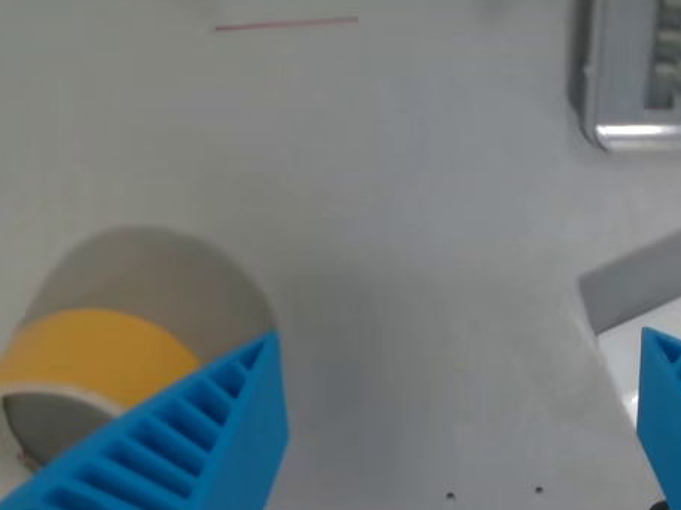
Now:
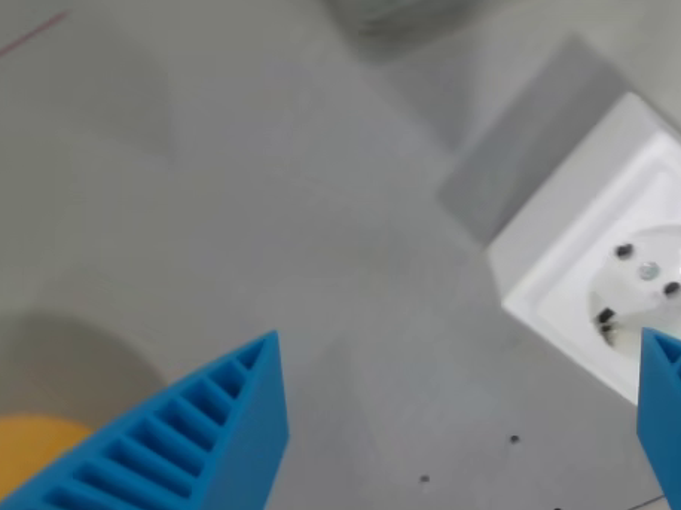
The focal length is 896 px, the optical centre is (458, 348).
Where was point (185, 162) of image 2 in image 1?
[392, 176]
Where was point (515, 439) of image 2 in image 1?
[539, 490]
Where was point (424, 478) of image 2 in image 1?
[450, 494]
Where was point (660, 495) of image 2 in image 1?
out of view
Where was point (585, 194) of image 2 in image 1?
out of view
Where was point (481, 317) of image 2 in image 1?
[561, 385]
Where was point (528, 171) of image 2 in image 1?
[654, 291]
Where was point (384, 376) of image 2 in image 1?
[460, 403]
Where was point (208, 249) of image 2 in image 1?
[373, 250]
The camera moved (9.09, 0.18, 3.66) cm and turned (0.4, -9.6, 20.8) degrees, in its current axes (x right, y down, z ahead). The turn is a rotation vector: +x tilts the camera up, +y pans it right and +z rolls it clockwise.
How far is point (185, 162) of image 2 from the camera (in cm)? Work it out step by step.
Same point in image 1: (392, 176)
Lens distortion: small
Corrected for the turn = (392, 176) rotated by (-0.4, 9.6, -20.8) degrees = (484, 191)
Parallax in x = 484 - 185 = 299 px
Pixels from centre = 484 - 458 = 26 px
Depth = (focal length × move right - pixels from centre × move ahead) / parallax = (896 × 9.09 - 26 × 3.66) / 299 = (8144.64 - 95.16) / 299 = 8049.48 / 299 = 26.9 cm
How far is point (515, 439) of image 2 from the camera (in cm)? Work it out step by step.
Same point in image 1: (539, 490)
Lens distortion: small
Corrected for the turn = (539, 490) rotated by (-0.4, 9.6, -20.8) degrees = (740, 434)
Parallax in x = 740 - 515 = 225 px
Pixels from centre = 740 - 458 = 282 px
Depth = (focal length × move right - pixels from centre × move ahead) / parallax = (896 × 9.09 - 282 × 3.66) / 225 = (8144.64 - 1032.12) / 225 = 7112.52 / 225 = 31.6 cm
